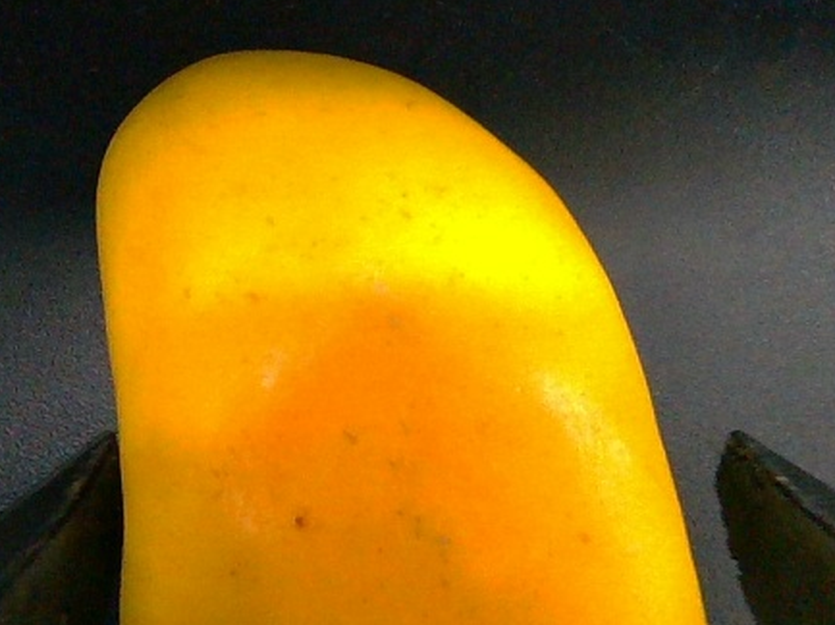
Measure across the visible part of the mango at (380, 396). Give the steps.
Physical span ≈ 5.5 cm
Edges: (118, 410), (644, 383)
Apparent span = sqrt((644 - 118)^2 + (410 - 383)^2) = 527 px
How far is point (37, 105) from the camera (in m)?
0.12
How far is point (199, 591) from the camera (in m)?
0.07
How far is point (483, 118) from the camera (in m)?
0.13
